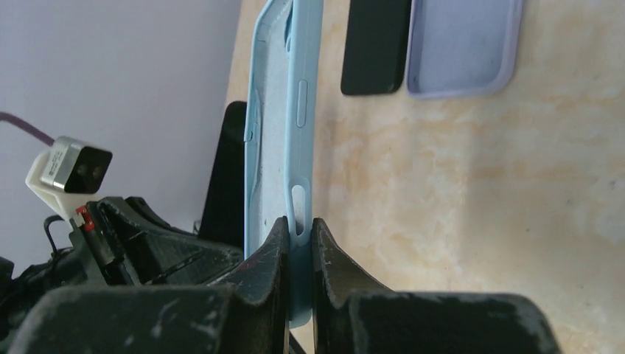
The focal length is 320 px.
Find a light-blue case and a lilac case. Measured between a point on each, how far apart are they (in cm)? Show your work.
Light-blue case: at (270, 172), depth ≈ 17.4 cm
Lilac case: at (463, 40), depth ≈ 21.5 cm
Gap across the image ≈ 15.5 cm
Depth gap = 21.5 − 17.4 = 4.1 cm
Straight-line distance = √(gap across the image² + depth gap²) = √(15.5² + 4.1²) = 16.0 cm
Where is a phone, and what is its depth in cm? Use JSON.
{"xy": [378, 22], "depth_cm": 27.3}
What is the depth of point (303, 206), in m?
0.123
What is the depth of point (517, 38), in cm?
18.9
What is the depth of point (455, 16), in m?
0.220
